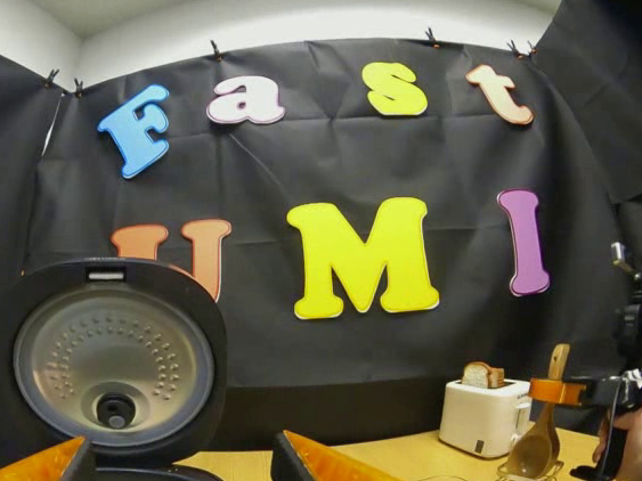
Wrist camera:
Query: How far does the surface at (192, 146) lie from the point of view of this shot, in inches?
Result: 37.5
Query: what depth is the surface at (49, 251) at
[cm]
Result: 80.8
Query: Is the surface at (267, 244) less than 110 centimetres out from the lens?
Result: yes
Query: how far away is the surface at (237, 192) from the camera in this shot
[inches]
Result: 35.3
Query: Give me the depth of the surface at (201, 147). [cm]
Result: 94.7
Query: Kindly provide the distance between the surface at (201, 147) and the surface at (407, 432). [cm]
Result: 99.4
